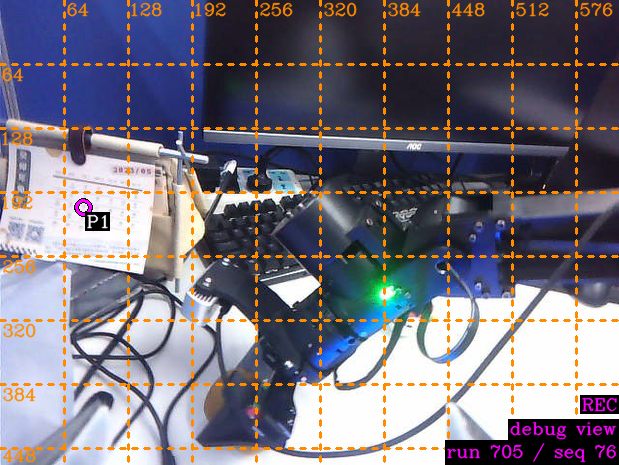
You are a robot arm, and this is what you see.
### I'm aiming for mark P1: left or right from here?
Left.

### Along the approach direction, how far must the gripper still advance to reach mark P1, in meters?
0.339 m.

